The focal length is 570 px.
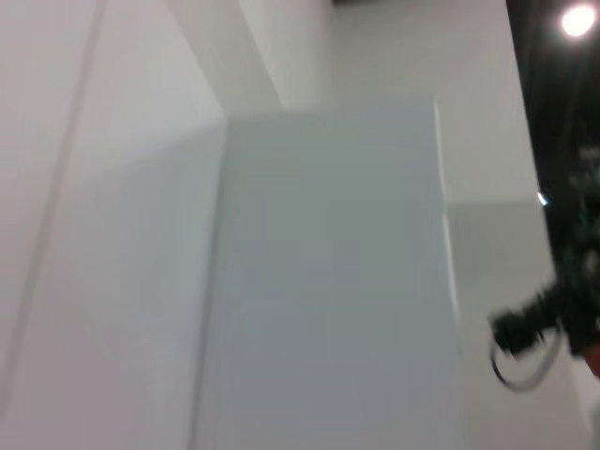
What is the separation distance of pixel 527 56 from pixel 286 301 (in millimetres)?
4507

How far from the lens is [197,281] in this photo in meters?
0.893

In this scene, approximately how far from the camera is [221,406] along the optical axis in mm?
862

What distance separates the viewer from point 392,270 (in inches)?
35.64

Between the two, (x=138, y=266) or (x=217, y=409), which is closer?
(x=138, y=266)

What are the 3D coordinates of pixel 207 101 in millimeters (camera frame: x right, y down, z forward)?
(-153, -225, 1015)

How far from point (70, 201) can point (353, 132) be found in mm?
602

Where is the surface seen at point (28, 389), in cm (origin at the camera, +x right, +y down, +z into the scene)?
(-23.8, 14.5, 51.8)

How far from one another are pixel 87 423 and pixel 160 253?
0.253m

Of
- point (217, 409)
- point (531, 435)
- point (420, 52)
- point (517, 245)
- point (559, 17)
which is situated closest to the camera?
point (217, 409)

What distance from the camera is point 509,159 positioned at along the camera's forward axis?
2.265 metres

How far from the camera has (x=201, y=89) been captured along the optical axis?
991 mm

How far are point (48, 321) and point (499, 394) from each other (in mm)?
1628

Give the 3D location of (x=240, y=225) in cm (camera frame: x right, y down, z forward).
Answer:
(-9.5, -0.5, 101.5)

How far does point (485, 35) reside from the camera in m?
2.695

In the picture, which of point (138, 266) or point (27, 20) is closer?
point (27, 20)

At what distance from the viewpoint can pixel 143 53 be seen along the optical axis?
2.598 ft

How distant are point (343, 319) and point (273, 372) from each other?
134 mm

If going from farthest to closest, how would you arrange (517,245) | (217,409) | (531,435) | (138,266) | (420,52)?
(420,52), (517,245), (531,435), (217,409), (138,266)

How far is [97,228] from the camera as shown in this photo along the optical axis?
2.098 feet

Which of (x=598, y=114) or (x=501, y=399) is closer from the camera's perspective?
(x=501, y=399)

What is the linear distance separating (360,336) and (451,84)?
1.952m

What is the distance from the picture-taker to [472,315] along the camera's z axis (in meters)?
2.006
